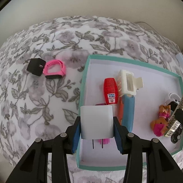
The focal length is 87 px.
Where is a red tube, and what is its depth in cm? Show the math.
Pixel: (109, 92)
Endpoints: (109, 77), (112, 104)
Span in pixels = √((112 − 109)² + (104 − 77)²) = 27 px
Real span ≈ 5.1 cm
Distance = focal length × real span ÷ span in pixels = 87 × 5.1 ÷ 27 = 16.4 cm
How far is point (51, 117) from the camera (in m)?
0.167
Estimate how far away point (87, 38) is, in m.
0.219
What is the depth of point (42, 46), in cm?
20.9
